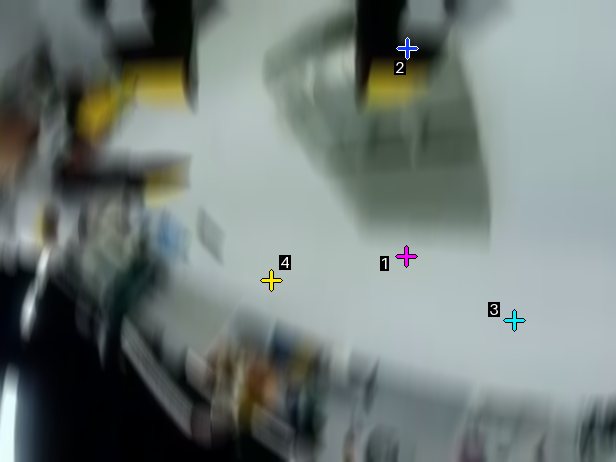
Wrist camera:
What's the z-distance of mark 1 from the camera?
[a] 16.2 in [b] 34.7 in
[a]

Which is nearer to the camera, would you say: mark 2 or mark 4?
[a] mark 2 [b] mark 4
[a]

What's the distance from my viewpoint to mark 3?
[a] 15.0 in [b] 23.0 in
[a]

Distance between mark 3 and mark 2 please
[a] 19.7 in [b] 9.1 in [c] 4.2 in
[a]

